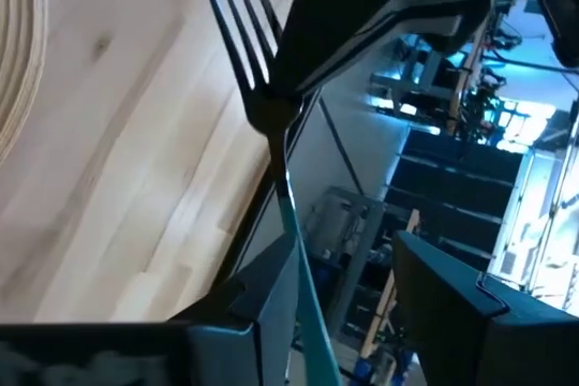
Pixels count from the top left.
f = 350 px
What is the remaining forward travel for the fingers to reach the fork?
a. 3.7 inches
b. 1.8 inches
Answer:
b
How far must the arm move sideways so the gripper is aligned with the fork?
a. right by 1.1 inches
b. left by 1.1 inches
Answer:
b
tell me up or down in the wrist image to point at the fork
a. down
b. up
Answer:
b
